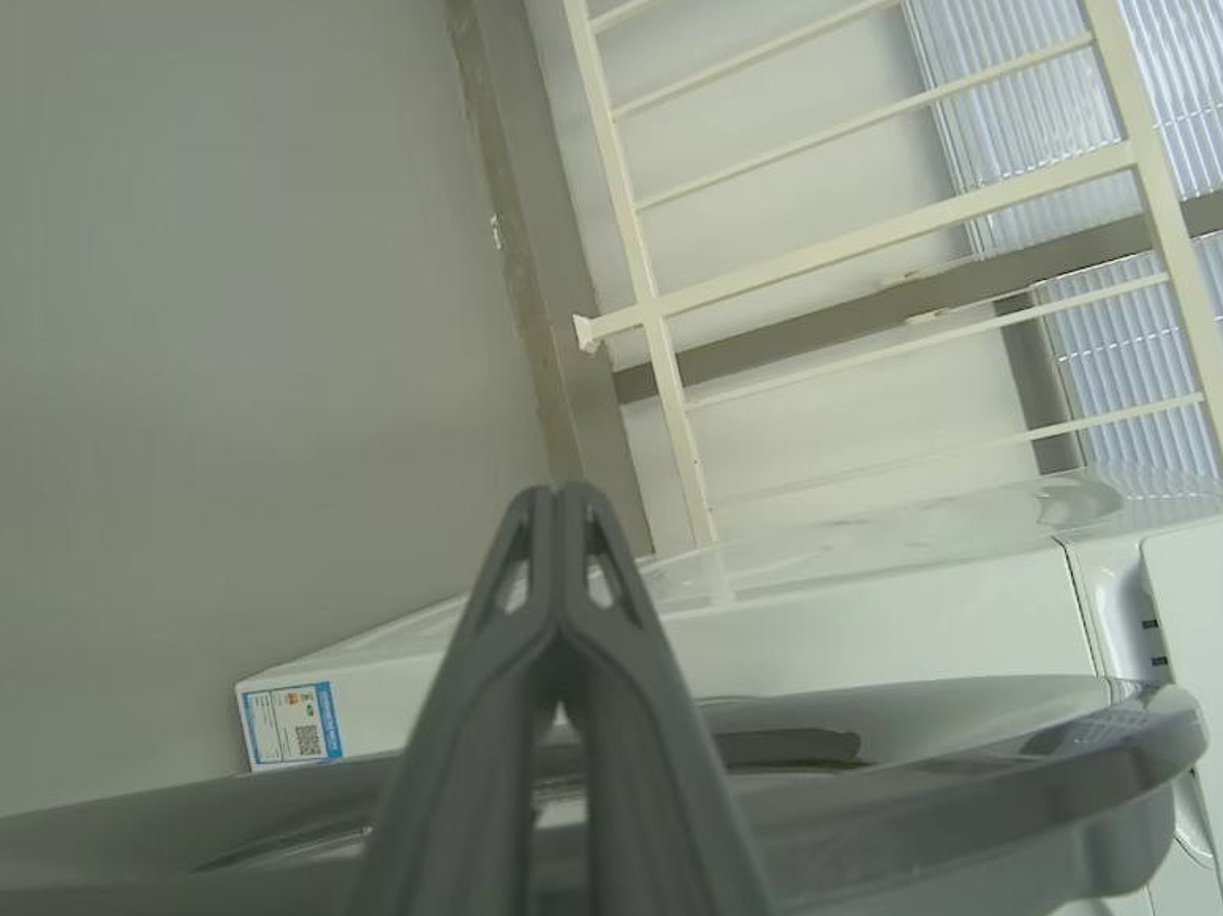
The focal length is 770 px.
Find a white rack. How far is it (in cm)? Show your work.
Position in the image: (1139, 154)
Opposite edges: (607, 182), (1151, 121)
Size in pixels = √((1151 − 607)² + (182 − 121)²) = 547 px
Actual size ≈ 73.7 cm
Distance = focal length × actual size / size in pixels = 770 × 73.7 / 547 = 103.7 cm
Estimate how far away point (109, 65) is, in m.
0.743
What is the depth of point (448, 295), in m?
1.189
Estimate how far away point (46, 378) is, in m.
0.612
